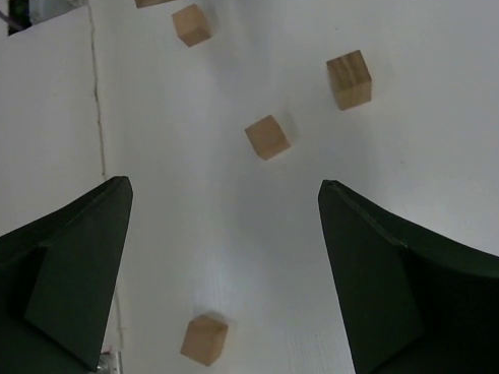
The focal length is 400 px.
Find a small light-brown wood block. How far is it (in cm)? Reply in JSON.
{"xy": [351, 82], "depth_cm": 33.1}
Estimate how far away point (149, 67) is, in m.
0.466
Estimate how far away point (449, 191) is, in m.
0.343
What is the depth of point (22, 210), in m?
0.475
